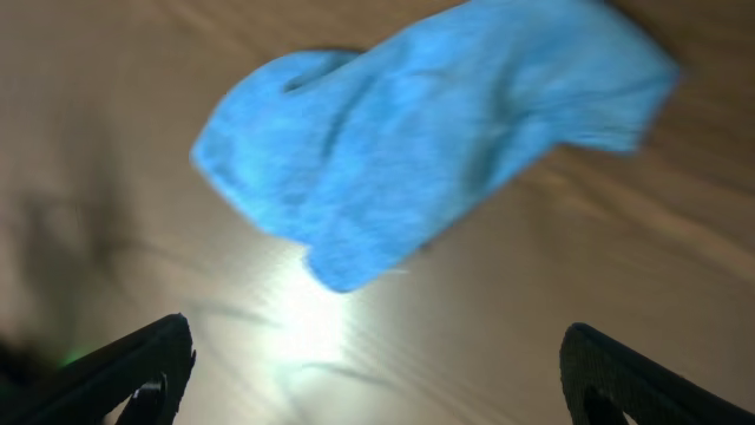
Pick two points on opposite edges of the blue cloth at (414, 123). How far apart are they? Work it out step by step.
Real size: about 27.7 cm
Edges: (241, 211), (624, 19)
Apparent size = sqrt((624 - 241)^2 + (211 - 19)^2) = 428 px
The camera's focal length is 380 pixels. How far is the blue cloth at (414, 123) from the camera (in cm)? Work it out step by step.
Distance from the camera = focal length * real size / apparent size = 380 * 27.7 / 428 = 24.6 cm
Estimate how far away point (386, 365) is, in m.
0.290
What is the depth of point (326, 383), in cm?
30.6
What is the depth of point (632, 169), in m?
0.237
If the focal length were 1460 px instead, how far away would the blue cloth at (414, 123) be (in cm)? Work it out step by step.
Distance from the camera = focal length * real size / apparent size = 1460 * 27.7 / 428 = 94.5 cm
